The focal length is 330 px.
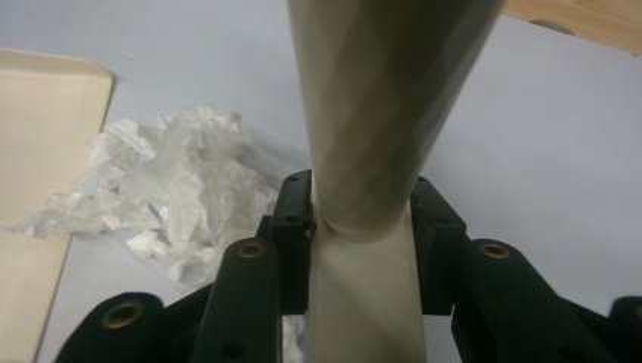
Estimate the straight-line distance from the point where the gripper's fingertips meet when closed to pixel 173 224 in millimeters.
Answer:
81

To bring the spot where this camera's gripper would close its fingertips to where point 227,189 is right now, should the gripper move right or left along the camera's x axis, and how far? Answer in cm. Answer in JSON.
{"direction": "left", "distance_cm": 4.6}

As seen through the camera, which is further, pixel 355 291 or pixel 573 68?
pixel 573 68

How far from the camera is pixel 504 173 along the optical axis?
0.599ft

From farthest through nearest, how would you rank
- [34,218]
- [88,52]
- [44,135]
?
[88,52], [44,135], [34,218]

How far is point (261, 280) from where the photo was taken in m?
0.06

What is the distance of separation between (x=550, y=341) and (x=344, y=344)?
37 millimetres

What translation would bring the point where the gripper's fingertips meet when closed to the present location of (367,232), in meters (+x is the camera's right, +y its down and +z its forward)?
(0.002, 0.006, -0.033)

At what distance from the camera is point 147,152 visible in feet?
0.50

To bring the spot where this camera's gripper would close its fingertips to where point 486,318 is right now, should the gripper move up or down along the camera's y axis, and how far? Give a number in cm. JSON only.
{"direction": "down", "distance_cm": 1.7}

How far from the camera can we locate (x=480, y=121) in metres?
0.20

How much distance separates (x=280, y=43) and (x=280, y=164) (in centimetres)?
9.8

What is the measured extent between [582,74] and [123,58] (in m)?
0.31

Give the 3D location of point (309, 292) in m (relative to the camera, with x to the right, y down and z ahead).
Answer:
(-0.003, 0.026, 0.077)

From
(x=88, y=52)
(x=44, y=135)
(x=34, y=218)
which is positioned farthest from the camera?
(x=88, y=52)

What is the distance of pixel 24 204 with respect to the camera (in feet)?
0.59

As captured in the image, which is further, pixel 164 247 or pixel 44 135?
pixel 44 135

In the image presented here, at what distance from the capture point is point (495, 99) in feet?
0.67

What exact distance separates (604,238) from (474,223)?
0.07 meters

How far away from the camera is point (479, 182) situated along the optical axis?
0.593ft

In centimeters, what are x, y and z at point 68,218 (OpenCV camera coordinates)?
(-12.2, 1.8, 15.8)

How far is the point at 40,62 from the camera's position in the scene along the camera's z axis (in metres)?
0.22

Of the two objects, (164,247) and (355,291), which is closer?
(355,291)

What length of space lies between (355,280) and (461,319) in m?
0.02

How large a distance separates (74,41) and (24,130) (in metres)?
0.08

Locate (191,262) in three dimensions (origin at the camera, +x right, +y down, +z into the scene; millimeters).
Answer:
(-57, 36, 146)

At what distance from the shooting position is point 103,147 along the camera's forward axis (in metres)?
0.18
